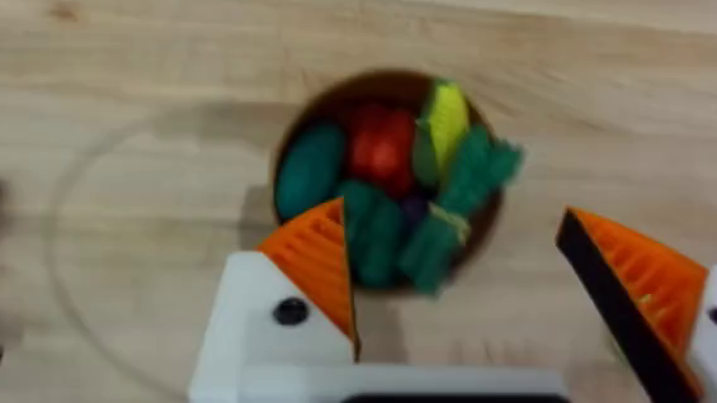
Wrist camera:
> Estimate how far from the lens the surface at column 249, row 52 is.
approximately 348 mm
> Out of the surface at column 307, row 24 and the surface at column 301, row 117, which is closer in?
the surface at column 301, row 117
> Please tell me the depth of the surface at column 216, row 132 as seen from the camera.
approximately 346 mm
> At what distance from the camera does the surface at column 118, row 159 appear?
approximately 336 mm
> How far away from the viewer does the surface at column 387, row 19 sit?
approximately 364 mm
